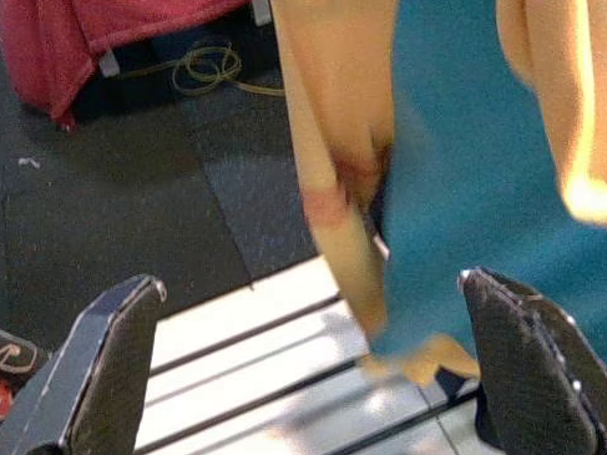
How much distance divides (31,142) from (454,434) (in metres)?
1.154

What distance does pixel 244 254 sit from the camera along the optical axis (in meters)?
0.985

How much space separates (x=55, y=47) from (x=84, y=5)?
14.4 cm

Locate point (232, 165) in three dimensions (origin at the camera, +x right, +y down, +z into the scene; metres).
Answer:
(-0.162, -0.140, 1.139)

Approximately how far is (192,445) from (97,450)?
803 millimetres

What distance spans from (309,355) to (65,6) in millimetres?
921

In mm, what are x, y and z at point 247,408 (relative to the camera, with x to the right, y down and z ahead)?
(-93, 296, 817)

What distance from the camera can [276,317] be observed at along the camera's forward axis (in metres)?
0.898

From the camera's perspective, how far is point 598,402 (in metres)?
0.070

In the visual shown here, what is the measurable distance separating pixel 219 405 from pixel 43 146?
81.6 centimetres

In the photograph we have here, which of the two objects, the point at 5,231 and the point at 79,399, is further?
the point at 5,231

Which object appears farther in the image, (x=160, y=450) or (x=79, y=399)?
(x=160, y=450)

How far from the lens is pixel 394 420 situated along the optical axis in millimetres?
807

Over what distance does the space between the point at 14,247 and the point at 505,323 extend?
113.4cm

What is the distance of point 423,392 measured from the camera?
83.1cm

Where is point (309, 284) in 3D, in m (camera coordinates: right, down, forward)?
(0.010, 0.107, 0.940)

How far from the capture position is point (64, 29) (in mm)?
1133

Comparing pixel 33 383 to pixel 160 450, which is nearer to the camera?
pixel 33 383

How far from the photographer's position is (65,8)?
1.106 metres

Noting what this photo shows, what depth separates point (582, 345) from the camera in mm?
79

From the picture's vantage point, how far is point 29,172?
1168 mm
